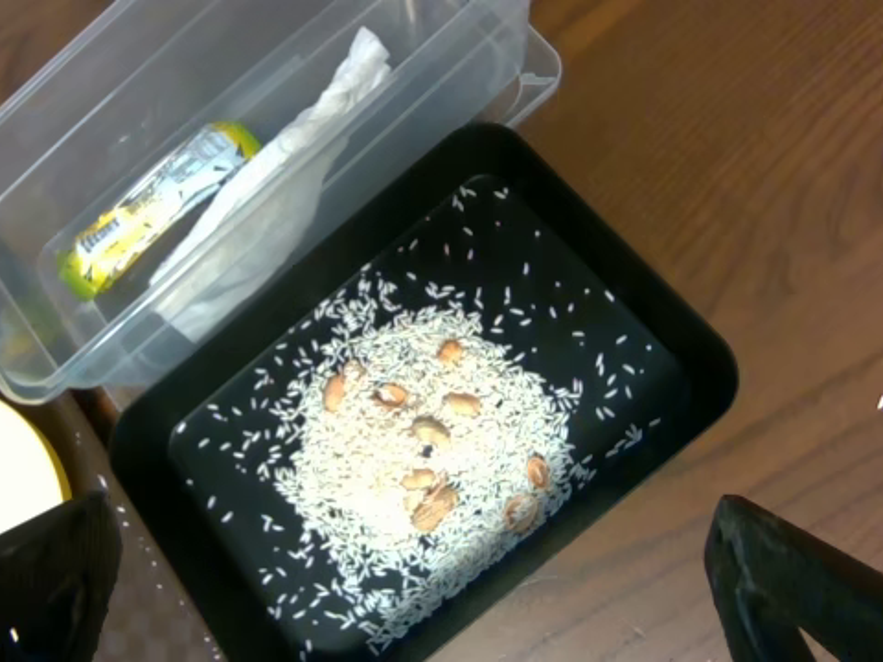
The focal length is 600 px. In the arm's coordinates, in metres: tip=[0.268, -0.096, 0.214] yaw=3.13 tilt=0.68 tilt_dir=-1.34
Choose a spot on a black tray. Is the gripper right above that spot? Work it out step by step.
Black tray: at (477, 201)
Where the gripper would land: (486, 491)
Offset right in the picture ≈ -0.002 m
Offset up in the picture ≈ 0.158 m
Picture right, in the arm's axes = (cos(yaw), sin(yaw)) = (cos(3.13), sin(3.13)) = (-1.000, 0.012)
Picture up, in the arm's axes = (-sin(yaw), cos(yaw)) = (-0.012, -1.000)
Move = offset right · picture right + offset up · picture up = -0.002 · (-1.000, 0.012) + 0.158 · (-0.012, -1.000) = (0.000, -0.158) m
Target = tip + move = (0.268, -0.096) + (0.000, -0.158) = (0.268, -0.254) m
Length of the move = √(0.000² + (-0.158)²) = 0.158 m
Lined up (within 0.02 m)? 0.158 ≥ 0.02, so no
